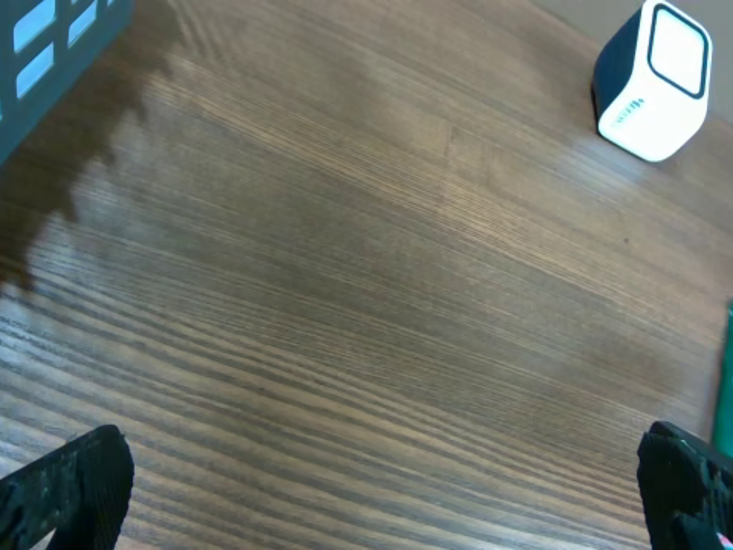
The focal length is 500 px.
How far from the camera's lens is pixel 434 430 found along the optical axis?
249 mm

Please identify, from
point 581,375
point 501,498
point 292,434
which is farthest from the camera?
point 581,375

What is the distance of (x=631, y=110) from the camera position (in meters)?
0.437

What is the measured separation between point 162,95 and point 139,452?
19.5cm

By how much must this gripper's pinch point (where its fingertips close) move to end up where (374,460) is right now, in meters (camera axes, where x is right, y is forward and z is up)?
(0.001, 0.135, -0.052)

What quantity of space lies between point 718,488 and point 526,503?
0.652 feet

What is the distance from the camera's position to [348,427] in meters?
0.233

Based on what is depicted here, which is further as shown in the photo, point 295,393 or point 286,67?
point 286,67

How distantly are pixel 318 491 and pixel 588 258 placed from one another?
26.4 centimetres

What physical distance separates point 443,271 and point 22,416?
21.7 centimetres

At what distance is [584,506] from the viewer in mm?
260

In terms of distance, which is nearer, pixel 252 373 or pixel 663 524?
pixel 663 524

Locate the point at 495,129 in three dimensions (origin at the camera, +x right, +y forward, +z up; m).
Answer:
(0.106, 0.402, 0.120)

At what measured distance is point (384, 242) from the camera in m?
0.296

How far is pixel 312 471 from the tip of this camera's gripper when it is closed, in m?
0.135

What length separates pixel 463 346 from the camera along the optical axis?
0.281 metres

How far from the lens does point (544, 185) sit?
391 millimetres

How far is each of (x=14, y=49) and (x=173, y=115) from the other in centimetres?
10.7

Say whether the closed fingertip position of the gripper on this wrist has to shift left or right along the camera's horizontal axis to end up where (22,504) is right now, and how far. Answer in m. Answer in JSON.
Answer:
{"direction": "left", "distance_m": 0.050}

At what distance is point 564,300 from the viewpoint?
33.4 cm

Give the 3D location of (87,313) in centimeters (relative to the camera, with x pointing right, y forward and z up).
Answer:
(-11.8, 21.3, -1.6)

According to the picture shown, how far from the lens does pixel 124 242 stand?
23.5 cm

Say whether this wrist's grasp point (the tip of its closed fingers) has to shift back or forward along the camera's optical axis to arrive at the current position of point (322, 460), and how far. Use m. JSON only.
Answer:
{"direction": "forward", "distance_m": 0.126}

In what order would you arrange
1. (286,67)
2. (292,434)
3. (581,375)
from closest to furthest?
(292,434) → (581,375) → (286,67)

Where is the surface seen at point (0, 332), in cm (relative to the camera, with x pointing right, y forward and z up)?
(-14.2, 19.8, -2.2)

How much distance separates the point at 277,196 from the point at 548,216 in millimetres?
210

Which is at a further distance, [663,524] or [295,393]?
[295,393]
